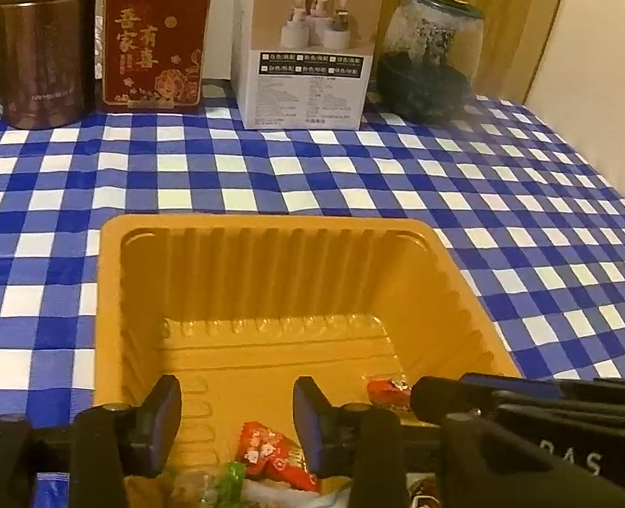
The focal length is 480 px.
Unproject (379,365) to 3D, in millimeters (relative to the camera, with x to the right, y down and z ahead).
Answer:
(44, 72, 301)

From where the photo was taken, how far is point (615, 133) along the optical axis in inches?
23.24

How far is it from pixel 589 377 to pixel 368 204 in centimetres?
24.6

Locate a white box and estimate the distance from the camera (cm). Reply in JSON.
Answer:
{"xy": [309, 53], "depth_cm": 45.0}

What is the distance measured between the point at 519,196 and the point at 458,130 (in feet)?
0.451

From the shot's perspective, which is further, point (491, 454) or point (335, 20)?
point (335, 20)

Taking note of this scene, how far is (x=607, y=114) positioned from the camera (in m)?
0.598

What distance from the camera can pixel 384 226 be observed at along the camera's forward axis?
307 mm

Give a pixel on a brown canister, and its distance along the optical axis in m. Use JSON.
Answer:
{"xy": [42, 41], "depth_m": 0.366}

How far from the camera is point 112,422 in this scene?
8.7cm

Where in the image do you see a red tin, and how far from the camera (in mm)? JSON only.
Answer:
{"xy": [156, 41], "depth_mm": 423}

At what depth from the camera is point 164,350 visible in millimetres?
268

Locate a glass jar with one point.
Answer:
(430,53)

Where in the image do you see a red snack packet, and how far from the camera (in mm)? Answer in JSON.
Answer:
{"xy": [271, 454], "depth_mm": 218}

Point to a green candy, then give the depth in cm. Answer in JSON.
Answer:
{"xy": [233, 477], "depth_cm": 19.5}

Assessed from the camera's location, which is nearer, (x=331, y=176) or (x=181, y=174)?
(x=181, y=174)

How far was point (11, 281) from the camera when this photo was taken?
27.4 centimetres

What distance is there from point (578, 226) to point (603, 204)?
0.370 feet

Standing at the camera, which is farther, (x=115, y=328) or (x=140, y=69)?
(x=140, y=69)

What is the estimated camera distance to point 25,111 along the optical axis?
39.9 centimetres

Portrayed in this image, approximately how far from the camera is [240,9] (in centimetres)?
43.1

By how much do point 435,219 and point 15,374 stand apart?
364 millimetres

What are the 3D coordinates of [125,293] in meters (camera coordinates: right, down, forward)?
(-0.094, 0.020, 0.227)
